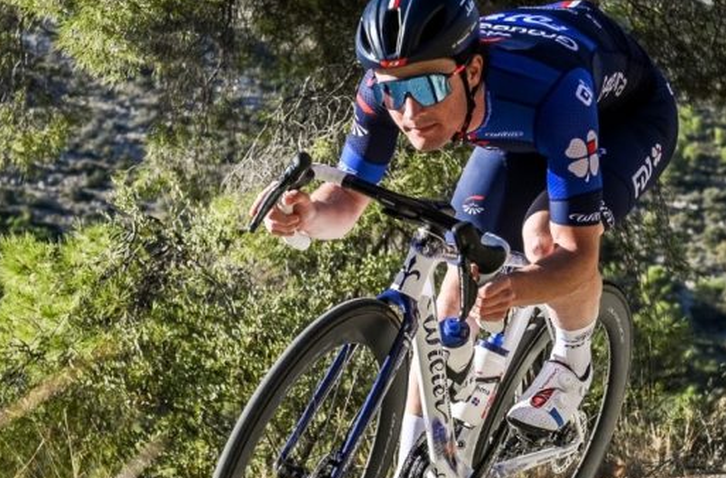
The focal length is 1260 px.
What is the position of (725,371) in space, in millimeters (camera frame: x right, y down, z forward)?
(3184, 1163, 10873)

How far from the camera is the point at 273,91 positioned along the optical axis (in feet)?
41.1

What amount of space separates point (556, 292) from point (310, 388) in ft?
2.28

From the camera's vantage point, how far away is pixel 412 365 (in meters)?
3.41

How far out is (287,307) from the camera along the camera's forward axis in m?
10.1

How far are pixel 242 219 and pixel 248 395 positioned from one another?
137 centimetres

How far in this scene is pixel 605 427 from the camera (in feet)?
15.2

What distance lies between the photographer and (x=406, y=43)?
320cm

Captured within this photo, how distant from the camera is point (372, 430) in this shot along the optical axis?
136 inches

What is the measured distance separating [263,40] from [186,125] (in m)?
1.04

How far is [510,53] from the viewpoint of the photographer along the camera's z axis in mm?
3559

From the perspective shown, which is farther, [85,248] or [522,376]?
[85,248]

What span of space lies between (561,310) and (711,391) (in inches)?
282

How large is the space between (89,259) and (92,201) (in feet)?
147

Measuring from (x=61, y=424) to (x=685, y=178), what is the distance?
61.3m

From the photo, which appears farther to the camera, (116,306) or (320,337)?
(116,306)

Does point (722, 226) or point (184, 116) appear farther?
point (722, 226)

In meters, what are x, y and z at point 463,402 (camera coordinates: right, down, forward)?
(0.30, 0.50, 3.79)

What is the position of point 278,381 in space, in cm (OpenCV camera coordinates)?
(-20, 34, 302)

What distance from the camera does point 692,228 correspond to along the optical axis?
65.1m

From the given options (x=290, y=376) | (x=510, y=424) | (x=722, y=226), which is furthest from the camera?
(x=722, y=226)

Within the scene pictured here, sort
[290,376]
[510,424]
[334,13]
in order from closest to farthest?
[290,376] < [510,424] < [334,13]

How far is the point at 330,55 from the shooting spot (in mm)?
11101
